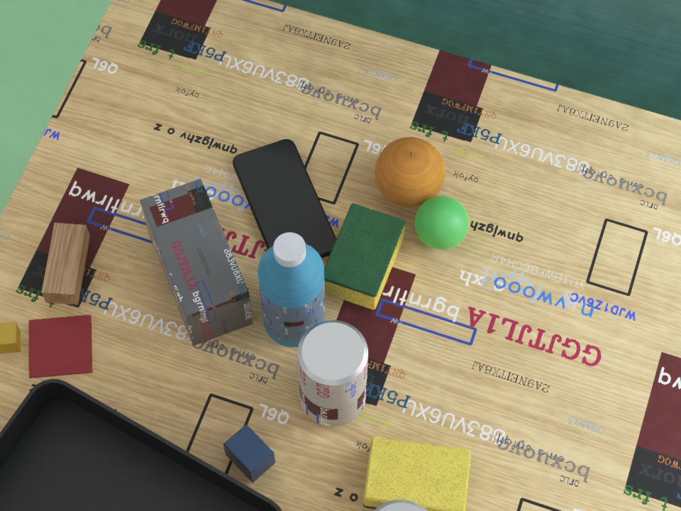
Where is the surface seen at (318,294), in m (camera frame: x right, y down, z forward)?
(-0.022, 0.038, 1.370)

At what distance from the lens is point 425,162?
1.47m

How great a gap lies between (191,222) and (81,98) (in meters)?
0.25

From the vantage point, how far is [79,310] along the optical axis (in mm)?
1471

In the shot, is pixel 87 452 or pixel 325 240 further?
pixel 325 240

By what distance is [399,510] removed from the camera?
125.4 cm

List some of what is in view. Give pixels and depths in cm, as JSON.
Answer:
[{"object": "bottle", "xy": [291, 289], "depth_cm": 134.2}, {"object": "box", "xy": [197, 262], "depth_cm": 141.0}]

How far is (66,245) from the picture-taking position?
1.48 metres

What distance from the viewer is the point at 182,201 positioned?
1.44 m

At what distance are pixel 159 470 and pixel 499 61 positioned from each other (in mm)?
665

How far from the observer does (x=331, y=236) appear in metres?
1.50

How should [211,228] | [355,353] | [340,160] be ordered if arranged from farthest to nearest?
[340,160] > [211,228] > [355,353]

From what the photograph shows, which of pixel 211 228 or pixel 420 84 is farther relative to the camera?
pixel 420 84

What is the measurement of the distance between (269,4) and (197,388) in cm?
47.8

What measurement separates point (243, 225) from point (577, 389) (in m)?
0.39

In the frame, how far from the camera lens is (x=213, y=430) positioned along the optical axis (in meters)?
1.41

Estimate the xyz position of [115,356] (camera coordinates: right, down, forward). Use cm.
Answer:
(-23.0, 10.3, 144.8)

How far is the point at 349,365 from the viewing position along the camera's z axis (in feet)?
4.31
